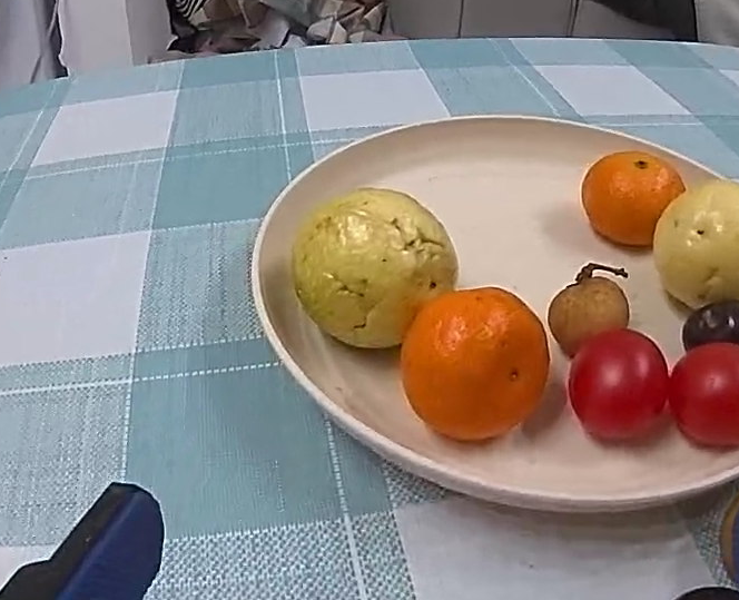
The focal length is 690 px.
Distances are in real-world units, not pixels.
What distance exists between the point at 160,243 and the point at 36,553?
140 millimetres

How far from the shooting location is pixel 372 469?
18.7 centimetres

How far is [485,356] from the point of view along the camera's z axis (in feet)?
0.545

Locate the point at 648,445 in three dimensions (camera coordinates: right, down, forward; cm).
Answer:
(7.9, 4.2, 18.2)

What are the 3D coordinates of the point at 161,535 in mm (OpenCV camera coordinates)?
(-38, 42, 114)

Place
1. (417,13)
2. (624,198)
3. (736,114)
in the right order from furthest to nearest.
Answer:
1. (417,13)
2. (736,114)
3. (624,198)

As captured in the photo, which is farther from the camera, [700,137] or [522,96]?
[522,96]

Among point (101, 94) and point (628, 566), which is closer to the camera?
point (628, 566)

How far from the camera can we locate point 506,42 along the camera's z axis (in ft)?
1.470

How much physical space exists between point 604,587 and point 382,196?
0.123m

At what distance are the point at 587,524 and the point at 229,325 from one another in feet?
0.434

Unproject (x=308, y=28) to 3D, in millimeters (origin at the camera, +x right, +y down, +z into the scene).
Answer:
(-139, -576, 1377)

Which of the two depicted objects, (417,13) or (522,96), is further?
(417,13)

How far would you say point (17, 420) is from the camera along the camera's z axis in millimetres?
197

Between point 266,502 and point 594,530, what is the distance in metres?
0.088

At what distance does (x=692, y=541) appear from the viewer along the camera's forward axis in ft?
0.533

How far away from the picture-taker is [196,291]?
0.808 feet

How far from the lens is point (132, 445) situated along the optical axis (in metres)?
0.192

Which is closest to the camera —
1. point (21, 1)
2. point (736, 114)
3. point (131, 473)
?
point (131, 473)

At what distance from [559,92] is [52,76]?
991 millimetres

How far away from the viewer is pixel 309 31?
137.4 centimetres

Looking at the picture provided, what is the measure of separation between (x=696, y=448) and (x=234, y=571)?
0.133 meters

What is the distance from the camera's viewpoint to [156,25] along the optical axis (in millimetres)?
1333
